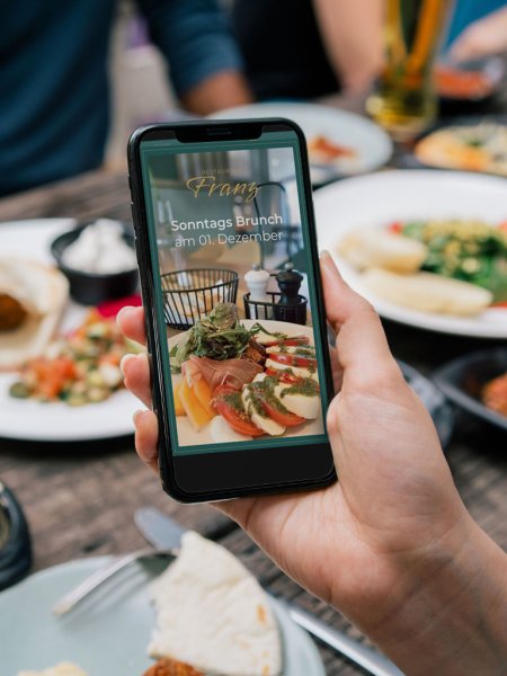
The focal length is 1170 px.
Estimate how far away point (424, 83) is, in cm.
96.2
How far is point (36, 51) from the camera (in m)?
0.988
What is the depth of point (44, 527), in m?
0.594
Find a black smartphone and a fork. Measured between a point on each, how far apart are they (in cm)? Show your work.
Black smartphone: at (233, 308), depth ~ 51.8 cm
Fork: at (106, 576), depth ~ 54.7 cm
Offset in the image plane ~ 13.8 cm
Depth offset = 54.7 - 51.8 = 2.9 cm
Total distance = sqrt(offset in the image plane**2 + depth offset**2) = sqrt(13.8**2 + 2.9**2) = 14.1 cm
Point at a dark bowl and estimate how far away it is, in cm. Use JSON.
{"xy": [92, 281], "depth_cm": 72.5}
